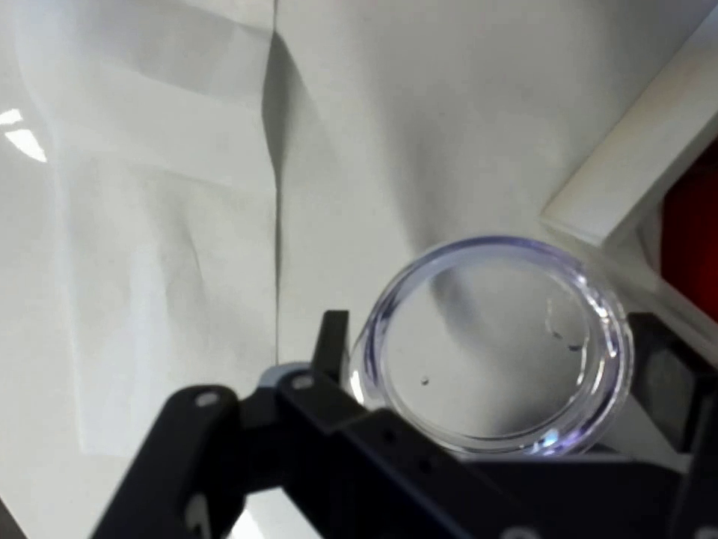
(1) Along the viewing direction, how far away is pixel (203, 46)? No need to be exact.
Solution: About 20 cm from the camera.
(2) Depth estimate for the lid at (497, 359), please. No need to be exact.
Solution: Depth: 22 cm.
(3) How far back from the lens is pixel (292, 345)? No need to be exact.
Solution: It's about 22 cm away.
